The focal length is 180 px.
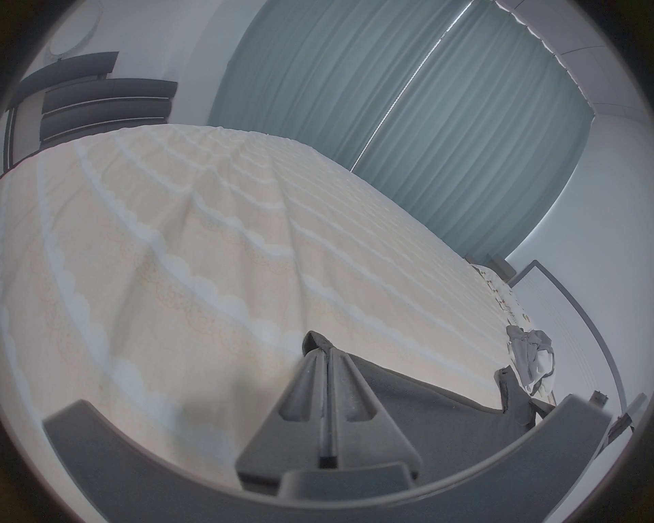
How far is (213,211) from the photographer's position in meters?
0.17

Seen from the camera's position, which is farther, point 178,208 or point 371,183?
point 371,183

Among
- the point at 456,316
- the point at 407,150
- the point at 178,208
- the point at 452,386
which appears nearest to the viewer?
the point at 178,208

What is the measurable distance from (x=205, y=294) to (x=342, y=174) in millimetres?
801

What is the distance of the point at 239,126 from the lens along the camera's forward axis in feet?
4.46

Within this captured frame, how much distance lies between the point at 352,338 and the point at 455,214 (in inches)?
62.08

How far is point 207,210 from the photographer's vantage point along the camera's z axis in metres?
0.17

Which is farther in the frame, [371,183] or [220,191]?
[371,183]

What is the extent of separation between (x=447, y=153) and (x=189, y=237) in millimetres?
1577

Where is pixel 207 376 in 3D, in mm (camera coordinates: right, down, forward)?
(-68, 65, 78)

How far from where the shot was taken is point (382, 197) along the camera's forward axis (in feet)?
2.82

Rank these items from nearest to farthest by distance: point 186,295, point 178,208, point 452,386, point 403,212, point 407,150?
point 186,295 < point 178,208 < point 452,386 < point 403,212 < point 407,150

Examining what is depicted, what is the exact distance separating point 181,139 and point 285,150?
39.7 centimetres

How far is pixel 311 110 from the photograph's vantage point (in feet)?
3.78

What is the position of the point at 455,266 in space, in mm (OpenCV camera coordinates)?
(589, 19, 690)

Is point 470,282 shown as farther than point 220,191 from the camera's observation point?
Yes

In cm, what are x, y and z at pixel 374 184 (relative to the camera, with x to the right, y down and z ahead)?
(39.5, -62.7, 132.6)

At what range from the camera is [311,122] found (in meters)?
1.21

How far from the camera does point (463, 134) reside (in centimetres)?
90.6

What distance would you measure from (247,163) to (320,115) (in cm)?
129.4

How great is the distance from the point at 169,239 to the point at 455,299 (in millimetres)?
543

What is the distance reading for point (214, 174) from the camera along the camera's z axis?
0.22 m

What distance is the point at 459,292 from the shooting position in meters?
0.44
